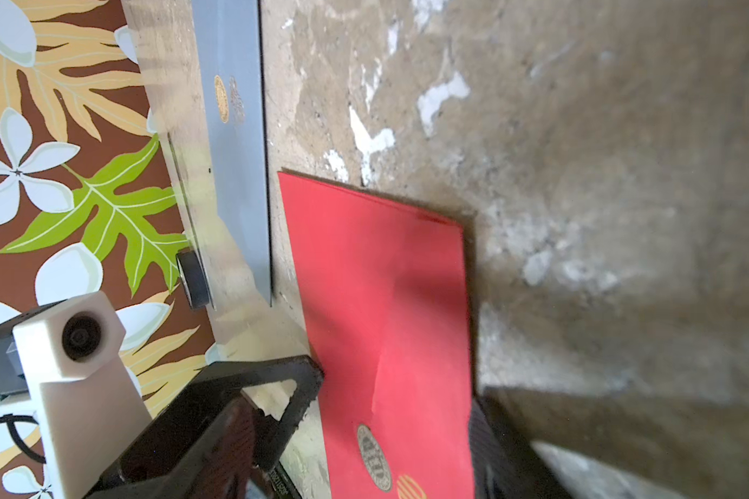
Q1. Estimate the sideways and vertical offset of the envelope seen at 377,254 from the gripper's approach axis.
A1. Right by 0.5 cm / up by 2.5 cm

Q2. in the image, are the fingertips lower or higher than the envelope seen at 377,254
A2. Lower

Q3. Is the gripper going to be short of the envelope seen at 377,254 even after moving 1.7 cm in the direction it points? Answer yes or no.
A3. Yes

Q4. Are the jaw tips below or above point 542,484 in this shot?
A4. Above

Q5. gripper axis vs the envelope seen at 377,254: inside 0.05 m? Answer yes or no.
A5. Yes

